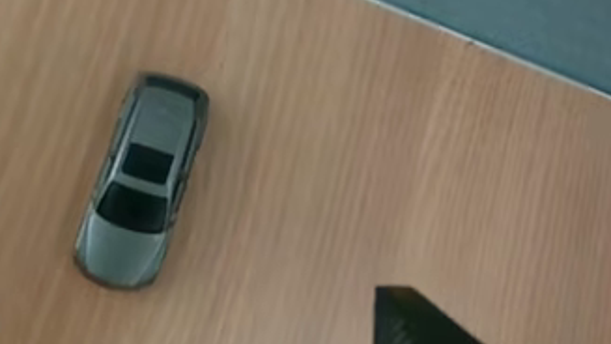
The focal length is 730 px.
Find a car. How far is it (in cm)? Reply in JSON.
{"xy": [124, 234], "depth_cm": 21.2}
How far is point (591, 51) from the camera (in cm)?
27.5
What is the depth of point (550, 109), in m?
0.284
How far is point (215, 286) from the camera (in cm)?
23.4
